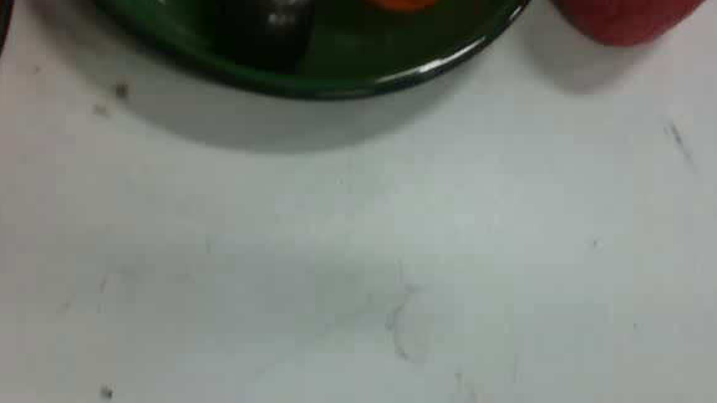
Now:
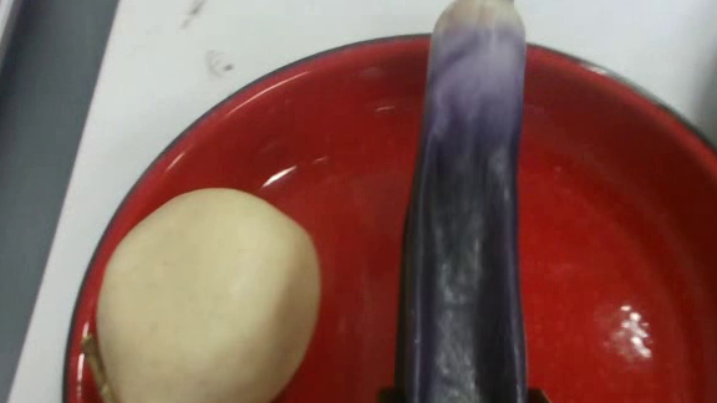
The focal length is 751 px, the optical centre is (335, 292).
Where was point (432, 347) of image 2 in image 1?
out of view
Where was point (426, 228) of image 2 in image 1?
out of view
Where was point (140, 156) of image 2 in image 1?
out of view
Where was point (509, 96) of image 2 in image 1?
out of view
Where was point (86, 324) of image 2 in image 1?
out of view
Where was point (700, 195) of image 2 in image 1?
out of view
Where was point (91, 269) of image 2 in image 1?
out of view
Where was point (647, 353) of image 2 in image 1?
out of view
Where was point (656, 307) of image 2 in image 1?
out of view
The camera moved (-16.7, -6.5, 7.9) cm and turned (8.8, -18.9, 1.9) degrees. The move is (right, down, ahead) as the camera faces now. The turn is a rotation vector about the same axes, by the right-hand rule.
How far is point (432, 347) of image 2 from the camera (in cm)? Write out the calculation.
Same point in image 1: out of view, so can't triangulate
Estimated depth ≈ 16.9 cm
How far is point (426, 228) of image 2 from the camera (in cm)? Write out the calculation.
Same point in image 1: out of view, so can't triangulate
Estimated depth ≈ 17.9 cm
